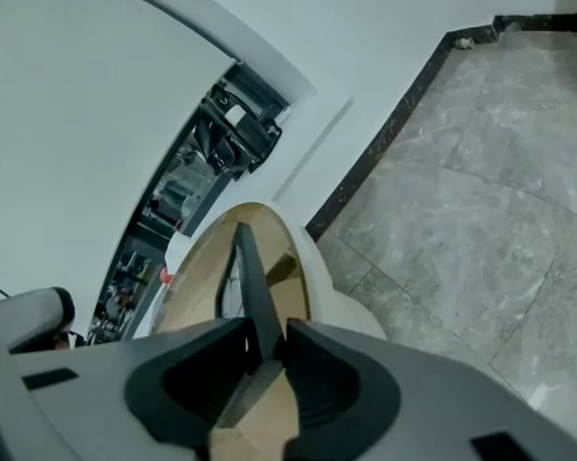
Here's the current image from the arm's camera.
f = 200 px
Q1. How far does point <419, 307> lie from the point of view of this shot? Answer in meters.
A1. 0.451 meters

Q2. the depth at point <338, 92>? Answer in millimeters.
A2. 593 millimeters

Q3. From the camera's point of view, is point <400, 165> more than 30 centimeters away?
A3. yes

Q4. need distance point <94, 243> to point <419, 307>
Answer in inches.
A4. 47.4 inches

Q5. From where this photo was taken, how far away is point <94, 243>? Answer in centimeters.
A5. 62.5 centimeters

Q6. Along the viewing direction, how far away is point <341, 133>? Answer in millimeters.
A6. 669 millimeters

